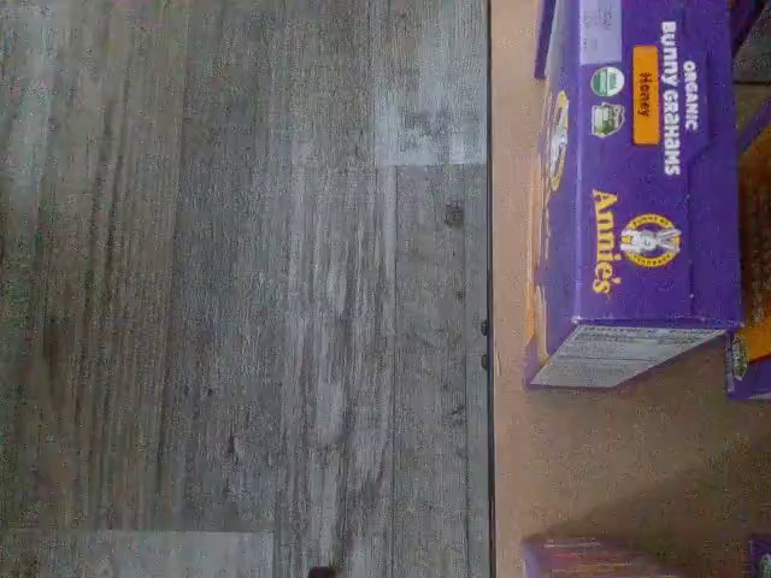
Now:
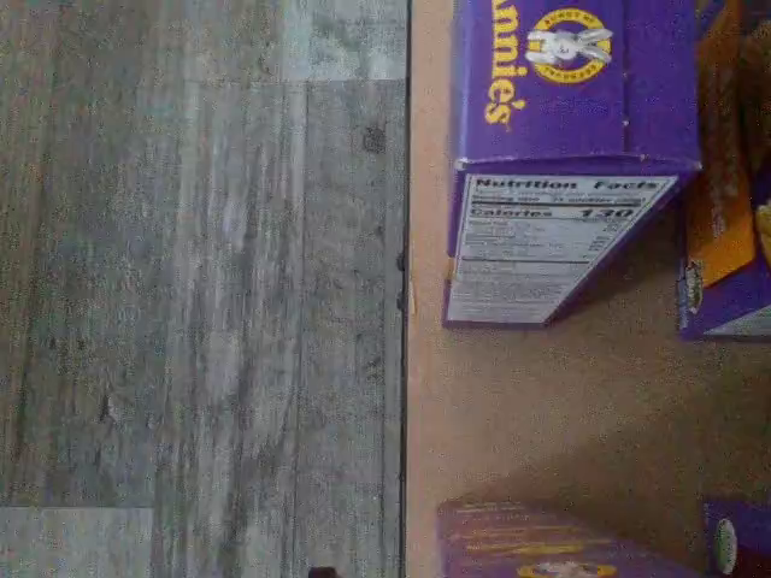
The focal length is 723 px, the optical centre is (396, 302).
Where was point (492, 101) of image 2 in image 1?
[597, 278]
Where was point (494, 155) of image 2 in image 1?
[600, 316]
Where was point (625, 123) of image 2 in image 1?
[691, 296]
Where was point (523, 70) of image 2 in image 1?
[618, 256]
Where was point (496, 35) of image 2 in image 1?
[599, 231]
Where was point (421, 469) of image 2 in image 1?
[507, 506]
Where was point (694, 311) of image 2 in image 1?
[739, 378]
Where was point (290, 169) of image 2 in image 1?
[383, 241]
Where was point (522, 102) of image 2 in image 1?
[618, 279]
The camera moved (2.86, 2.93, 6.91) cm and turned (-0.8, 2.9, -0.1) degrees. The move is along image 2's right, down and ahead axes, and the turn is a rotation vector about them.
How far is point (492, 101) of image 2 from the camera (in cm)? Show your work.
In image 1: (597, 278)
Lens distortion: small
Without the rotation = (597, 278) rotated by (0.8, -2.9, 0.1) degrees = (558, 269)
Shift in y = 269 − 101 = 168 px
Pixels from centre = 269 − 302 = -33 px
Depth = (focal length × move down − pixels from centre × move ahead) / shift = (723 × 2.93 − (-33) × 6.91) / 168 = (2118.39 − (-228.03)) / 168 = 2346.42 / 168 = 14.0 cm
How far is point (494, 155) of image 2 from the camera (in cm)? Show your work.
In image 1: (600, 316)
Lens distortion: small
Without the rotation = (600, 316) rotated by (0.8, -2.9, 0.1) degrees = (561, 306)
Shift in y = 306 − 155 = 151 px
Pixels from centre = 306 − 302 = 4 px
Depth = (focal length × move down − pixels from centre × move ahead) / shift = (723 × 2.93 − 4 × 6.91) / 151 = (2118.39 − 27.64) / 151 = 2090.75 / 151 = 13.8 cm
